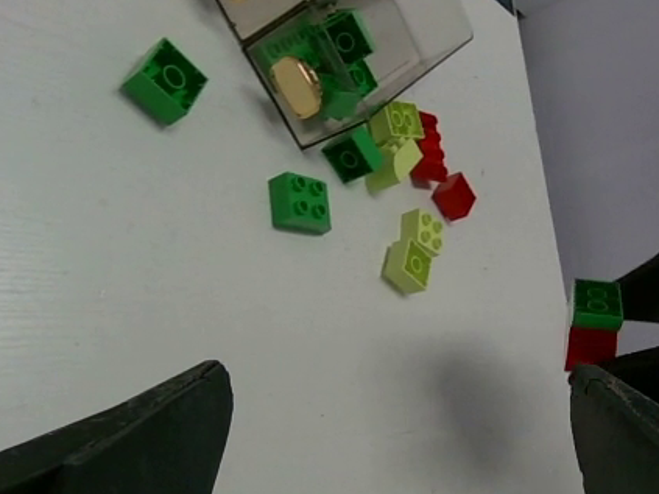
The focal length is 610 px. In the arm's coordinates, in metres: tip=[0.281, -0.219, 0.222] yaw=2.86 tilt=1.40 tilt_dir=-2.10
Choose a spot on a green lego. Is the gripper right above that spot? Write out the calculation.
Green lego: pixel (167, 84)
Going straight down, the gripper lands at: (20, 451)
Error right in the picture: about 0.016 m
Error up in the picture: about 0.198 m
Picture right, in the arm's axes = (cos(yaw), sin(yaw)) = (cos(2.86), sin(2.86)) = (-0.961, 0.278)
Picture up, in the arm's axes = (-sin(yaw), cos(yaw)) = (-0.278, -0.961)
Move = error right * picture right + error up * picture up = 0.016 * (-0.961, 0.278) + 0.198 * (-0.278, -0.961) = (-0.070, -0.186) m
Target = tip + move = (0.281, -0.219) + (-0.070, -0.186) = (0.211, -0.405) m
Length of the move = sqrt((-0.070)^2 + (-0.186)^2) = 0.199 m
Lined up (within 0.02 m)? 0.199 >= 0.02, so no
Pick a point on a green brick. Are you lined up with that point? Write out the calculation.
Green brick: pixel (595, 301)
Going straight down, the gripper lands at: (20, 451)
Error right in the picture: about 0.266 m
Error up in the picture: about 0.122 m
Picture right, in the arm's axes = (cos(yaw), sin(yaw)) = (cos(2.86), sin(2.86)) = (-0.961, 0.278)
Picture up, in the arm's axes = (-sin(yaw), cos(yaw)) = (-0.278, -0.961)
Move = error right * picture right + error up * picture up = 0.266 * (-0.961, 0.278) + 0.122 * (-0.278, -0.961) = (-0.290, -0.043) m
Target = tip + move = (0.281, -0.219) + (-0.290, -0.043) = (-0.009, -0.262) m
Length of the move = sqrt((-0.290)^2 + (-0.043)^2) = 0.293 m
Lined up (within 0.02 m)? 0.293 >= 0.02, so no
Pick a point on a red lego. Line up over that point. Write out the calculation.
Red lego: pixel (454, 197)
Going straight down, the gripper lands at: (20, 451)
Error right in the picture: about 0.293 m
Error up in the picture: about 0.266 m
Picture right, in the arm's axes = (cos(yaw), sin(yaw)) = (cos(2.86), sin(2.86)) = (-0.961, 0.278)
Picture up, in the arm's axes = (-sin(yaw), cos(yaw)) = (-0.278, -0.961)
Move = error right * picture right + error up * picture up = 0.293 * (-0.961, 0.278) + 0.266 * (-0.278, -0.961) = (-0.356, -0.174) m
Target = tip + move = (0.281, -0.219) + (-0.356, -0.174) = (-0.075, -0.393) m
Length of the move = sqrt((-0.356)^2 + (-0.174)^2) = 0.396 m
Lined up before moving (within 0.02 m)? 0.396 >= 0.02, so no
